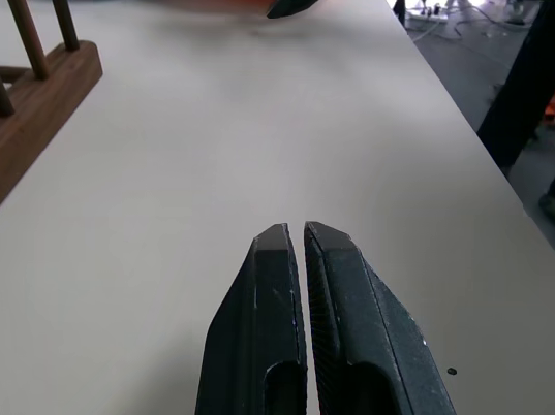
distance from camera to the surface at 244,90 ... 257 mm
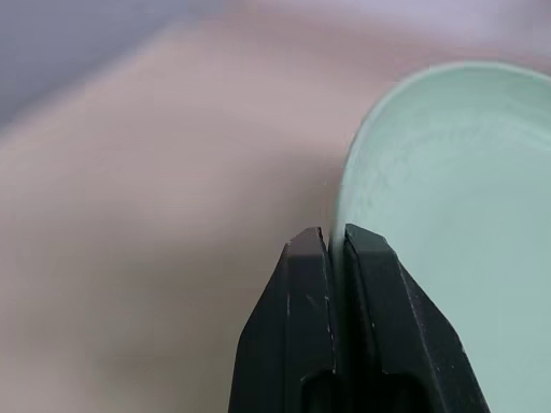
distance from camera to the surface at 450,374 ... 60 mm
